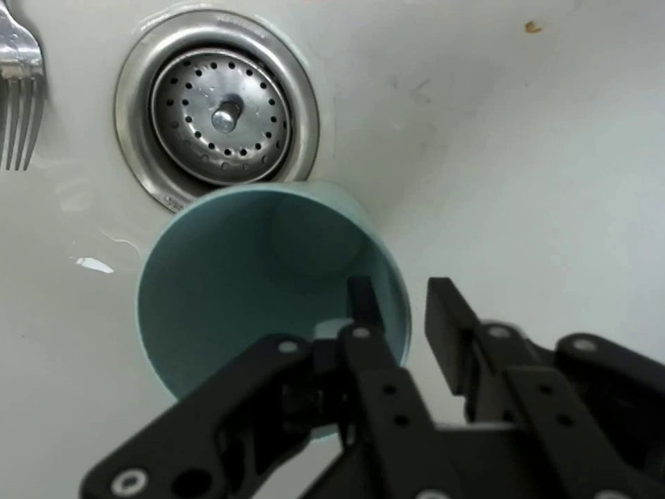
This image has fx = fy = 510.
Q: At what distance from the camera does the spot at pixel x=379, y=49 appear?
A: About 264 mm
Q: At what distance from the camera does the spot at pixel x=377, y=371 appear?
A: About 104 mm
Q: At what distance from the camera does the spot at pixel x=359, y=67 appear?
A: About 268 mm
